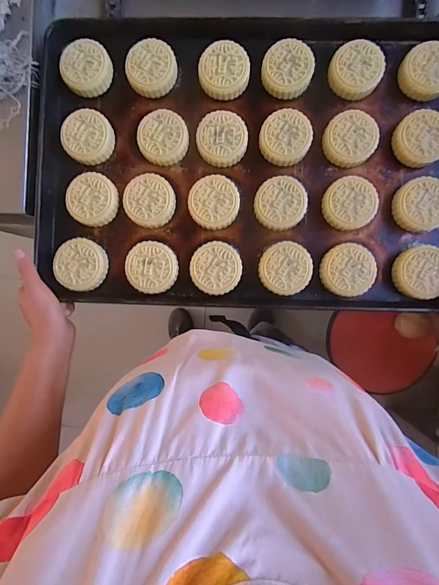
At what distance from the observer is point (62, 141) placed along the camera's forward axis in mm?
469

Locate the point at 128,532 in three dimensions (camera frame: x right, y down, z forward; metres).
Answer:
(-0.049, 0.129, 0.179)

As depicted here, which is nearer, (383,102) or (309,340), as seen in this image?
(383,102)

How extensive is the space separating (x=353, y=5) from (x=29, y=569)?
0.72 m

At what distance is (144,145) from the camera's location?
46.9cm

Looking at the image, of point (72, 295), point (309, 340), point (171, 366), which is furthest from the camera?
point (309, 340)

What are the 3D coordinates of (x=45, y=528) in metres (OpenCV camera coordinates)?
(-0.095, 0.129, 0.183)

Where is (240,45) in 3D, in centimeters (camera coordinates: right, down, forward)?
(2.9, -34.0, 46.1)

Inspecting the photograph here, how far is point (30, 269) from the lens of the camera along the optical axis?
0.43 m

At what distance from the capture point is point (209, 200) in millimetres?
459

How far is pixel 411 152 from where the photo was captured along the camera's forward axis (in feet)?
1.48

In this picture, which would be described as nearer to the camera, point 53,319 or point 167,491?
point 167,491

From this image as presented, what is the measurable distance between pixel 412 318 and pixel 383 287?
1.251 feet

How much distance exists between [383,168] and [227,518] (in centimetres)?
47.5

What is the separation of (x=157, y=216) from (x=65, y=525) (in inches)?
14.35

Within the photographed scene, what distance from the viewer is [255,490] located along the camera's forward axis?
0.21 metres

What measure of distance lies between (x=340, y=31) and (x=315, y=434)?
51.6 centimetres

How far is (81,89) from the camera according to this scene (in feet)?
1.57

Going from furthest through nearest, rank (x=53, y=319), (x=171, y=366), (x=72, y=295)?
(x=72, y=295) → (x=53, y=319) → (x=171, y=366)

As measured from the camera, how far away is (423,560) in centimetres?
17.3

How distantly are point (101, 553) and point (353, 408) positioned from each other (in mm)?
192

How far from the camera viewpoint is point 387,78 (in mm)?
472
